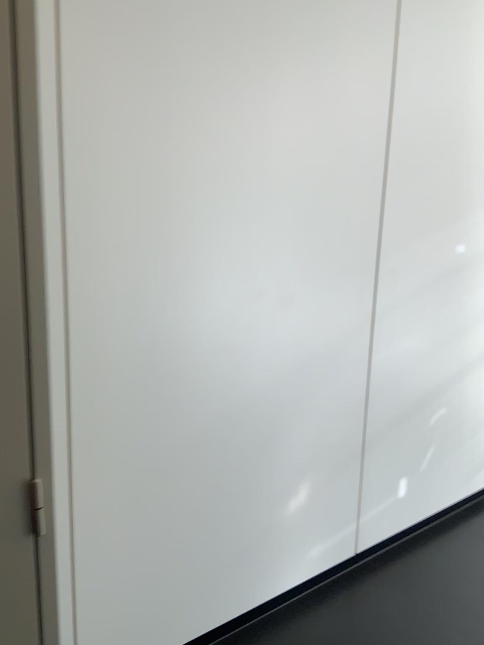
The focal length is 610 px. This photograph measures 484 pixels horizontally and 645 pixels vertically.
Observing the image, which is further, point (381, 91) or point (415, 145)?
point (415, 145)

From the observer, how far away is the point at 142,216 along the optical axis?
1496 mm

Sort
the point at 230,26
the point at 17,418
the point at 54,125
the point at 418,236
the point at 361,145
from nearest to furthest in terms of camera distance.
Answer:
the point at 17,418
the point at 54,125
the point at 230,26
the point at 361,145
the point at 418,236

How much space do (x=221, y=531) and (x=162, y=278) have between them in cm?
83

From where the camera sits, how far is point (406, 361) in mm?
2332

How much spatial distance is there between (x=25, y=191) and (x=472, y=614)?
207 cm

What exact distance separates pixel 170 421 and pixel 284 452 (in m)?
0.48

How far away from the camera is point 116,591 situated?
1.66m

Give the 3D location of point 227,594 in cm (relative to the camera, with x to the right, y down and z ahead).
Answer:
(-5, 87, 195)

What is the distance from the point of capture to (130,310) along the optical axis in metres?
1.53

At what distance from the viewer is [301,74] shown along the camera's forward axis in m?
1.72

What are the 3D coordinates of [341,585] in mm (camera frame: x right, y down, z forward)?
(367, 973, 2250)

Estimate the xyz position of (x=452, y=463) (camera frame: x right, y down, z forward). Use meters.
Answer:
(0.93, 0.63, 2.70)

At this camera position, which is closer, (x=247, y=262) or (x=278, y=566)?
(x=247, y=262)

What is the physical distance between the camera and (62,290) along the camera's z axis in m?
1.41

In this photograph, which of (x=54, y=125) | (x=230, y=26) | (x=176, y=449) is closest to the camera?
(x=54, y=125)

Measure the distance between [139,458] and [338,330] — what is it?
2.64 feet

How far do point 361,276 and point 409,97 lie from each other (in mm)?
629

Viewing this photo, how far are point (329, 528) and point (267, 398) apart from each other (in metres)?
0.67

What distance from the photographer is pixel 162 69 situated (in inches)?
57.1

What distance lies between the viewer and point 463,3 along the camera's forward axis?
213 centimetres

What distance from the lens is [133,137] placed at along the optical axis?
1439mm

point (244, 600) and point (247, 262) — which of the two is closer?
point (247, 262)
